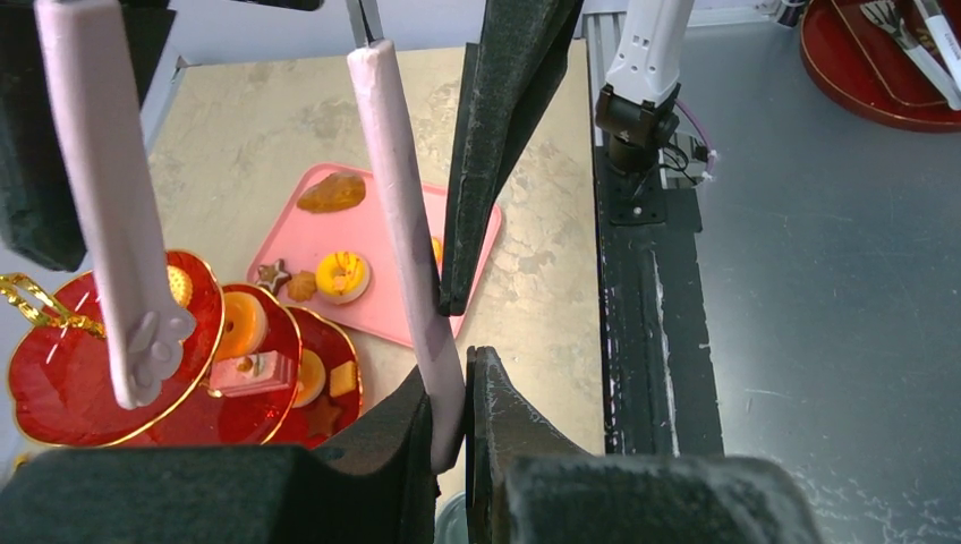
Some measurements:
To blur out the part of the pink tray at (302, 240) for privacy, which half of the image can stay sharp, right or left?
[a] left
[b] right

[b] right

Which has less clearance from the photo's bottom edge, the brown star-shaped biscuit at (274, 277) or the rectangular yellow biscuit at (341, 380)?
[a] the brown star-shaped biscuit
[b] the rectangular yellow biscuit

[b] the rectangular yellow biscuit

